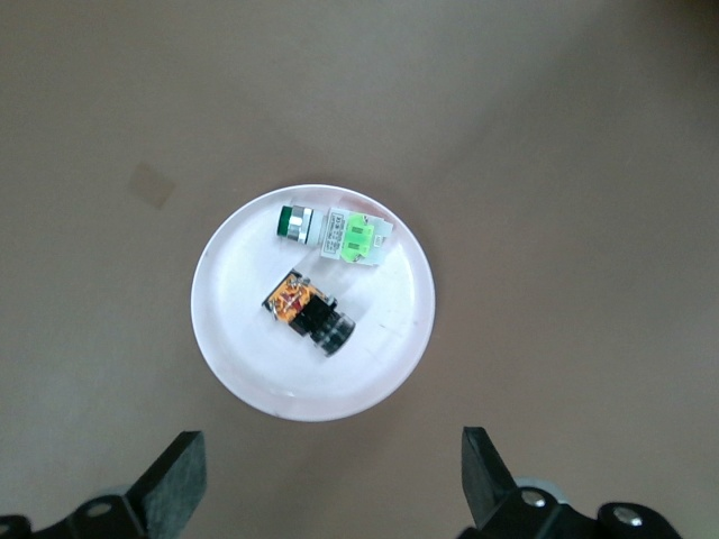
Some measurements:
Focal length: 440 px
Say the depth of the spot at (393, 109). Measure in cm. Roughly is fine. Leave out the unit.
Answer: 33
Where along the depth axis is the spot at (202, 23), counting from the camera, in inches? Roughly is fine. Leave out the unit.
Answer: 12
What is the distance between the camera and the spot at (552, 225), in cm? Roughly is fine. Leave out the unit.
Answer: 36
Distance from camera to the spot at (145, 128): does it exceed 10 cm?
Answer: yes
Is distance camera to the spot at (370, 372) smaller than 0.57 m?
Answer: yes
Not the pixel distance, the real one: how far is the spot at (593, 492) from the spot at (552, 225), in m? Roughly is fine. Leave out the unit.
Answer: 0.26
